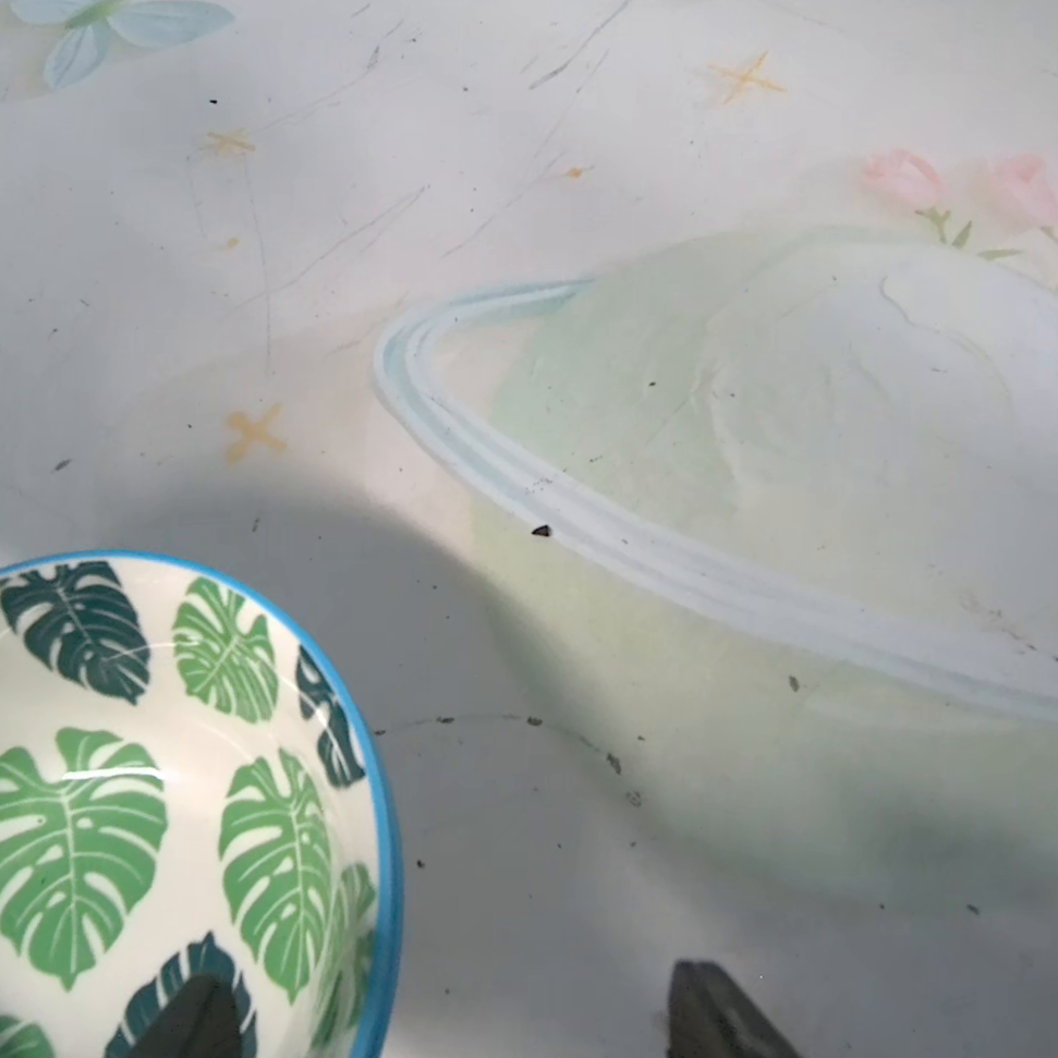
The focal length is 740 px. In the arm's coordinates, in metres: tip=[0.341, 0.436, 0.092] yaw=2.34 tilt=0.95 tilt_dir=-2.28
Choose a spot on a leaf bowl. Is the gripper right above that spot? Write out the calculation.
Leaf bowl: pixel (92, 815)
Spot straight below the gripper: (478, 993)
Error right in the image ≈ -0.080 m
Error up in the image ≈ 0.031 m
Image right, in the arm's axes = (cos(yaw), sin(yaw)) = (cos(2.34), sin(2.34)) = (-0.696, 0.718)
Image up, in the arm's axes = (-sin(yaw), cos(yaw)) = (-0.718, -0.696)
Move = error right * image right + error up * image up = -0.080 * (-0.696, 0.718) + 0.031 * (-0.718, -0.696) = (0.033, -0.079) m
Goal = tip + move = (0.341, 0.436) + (0.033, -0.079) = (0.374, 0.357) m
Distance to move = sqrt(0.033^2 + (-0.079)^2) = 0.086 m
Lined up (within 0.02 m)? 0.086 >= 0.02, so no
